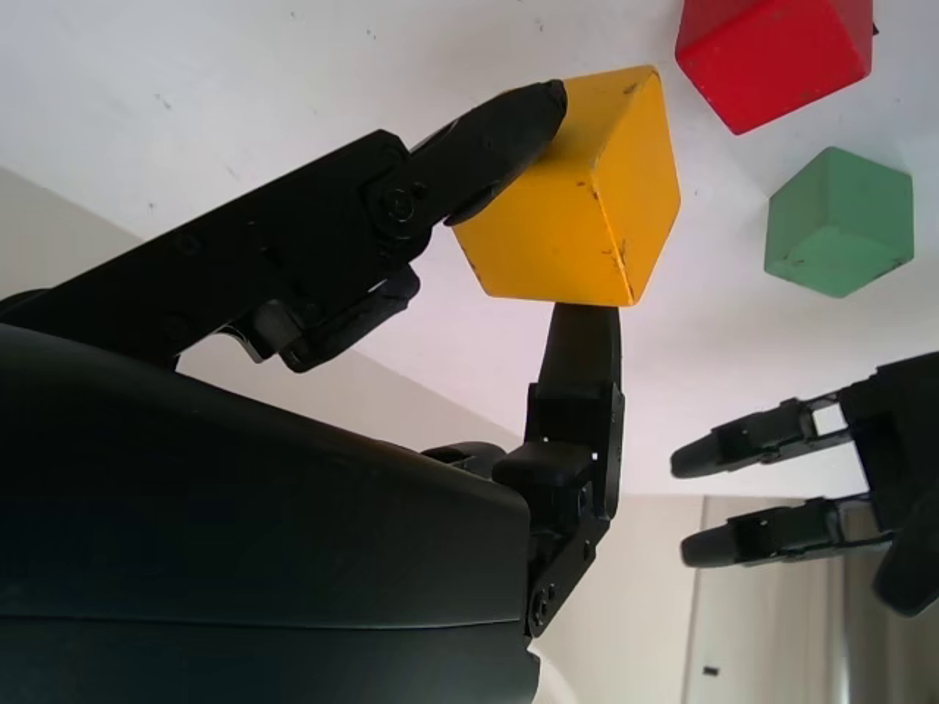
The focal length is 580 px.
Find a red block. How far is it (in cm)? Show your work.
Pixel: (772, 57)
Edge pixels: (681, 67), (870, 67)
Size in pixels = 870 - 681 = 189 px
Actual size ≈ 6.2 cm
Distance from the camera = focal length × actual size / size in pixels = 580 × 6.2 / 189 = 19.0 cm
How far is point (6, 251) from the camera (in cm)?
46.3
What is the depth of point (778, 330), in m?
0.433
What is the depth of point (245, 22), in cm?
29.6
